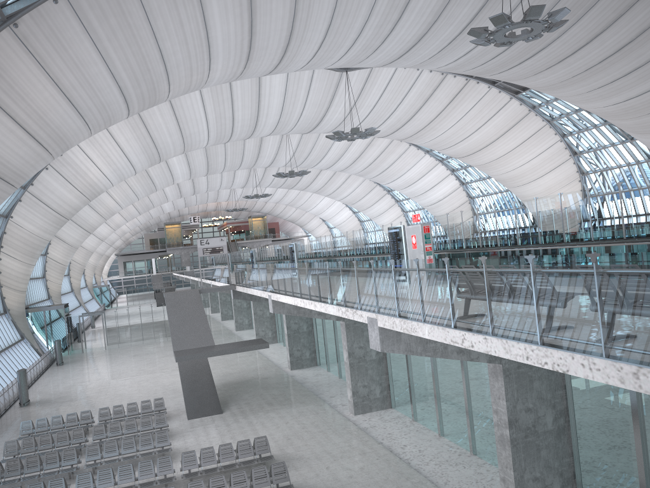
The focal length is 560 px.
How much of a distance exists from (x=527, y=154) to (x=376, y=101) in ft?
52.0

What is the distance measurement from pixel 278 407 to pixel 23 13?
57.0 feet

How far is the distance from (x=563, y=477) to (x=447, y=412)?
560cm

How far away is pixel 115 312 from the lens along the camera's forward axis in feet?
153

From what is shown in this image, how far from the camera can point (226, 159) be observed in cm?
6164

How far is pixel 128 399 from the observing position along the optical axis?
2777 centimetres

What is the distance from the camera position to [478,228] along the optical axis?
18.5 metres

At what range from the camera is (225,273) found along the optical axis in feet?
105

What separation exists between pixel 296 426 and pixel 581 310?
1638 centimetres

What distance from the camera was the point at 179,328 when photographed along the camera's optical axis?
24458 mm

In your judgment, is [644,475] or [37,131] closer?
[644,475]

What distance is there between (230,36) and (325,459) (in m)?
18.2

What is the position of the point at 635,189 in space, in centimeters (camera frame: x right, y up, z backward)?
(691, 122, -1251)

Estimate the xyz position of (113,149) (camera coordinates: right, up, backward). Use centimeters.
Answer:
(-1485, 666, -3950)

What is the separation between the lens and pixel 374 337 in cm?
1146

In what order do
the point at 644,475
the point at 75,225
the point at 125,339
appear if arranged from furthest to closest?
1. the point at 75,225
2. the point at 125,339
3. the point at 644,475

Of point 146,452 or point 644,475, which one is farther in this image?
point 146,452

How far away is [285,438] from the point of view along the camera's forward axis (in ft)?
63.7

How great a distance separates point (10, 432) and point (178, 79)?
678 inches

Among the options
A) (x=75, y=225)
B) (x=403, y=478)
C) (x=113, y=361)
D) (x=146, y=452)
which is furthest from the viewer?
(x=75, y=225)

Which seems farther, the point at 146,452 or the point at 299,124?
the point at 299,124

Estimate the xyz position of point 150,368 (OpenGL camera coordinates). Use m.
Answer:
(-10.97, -7.86, -35.46)

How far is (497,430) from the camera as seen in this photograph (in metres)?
12.4
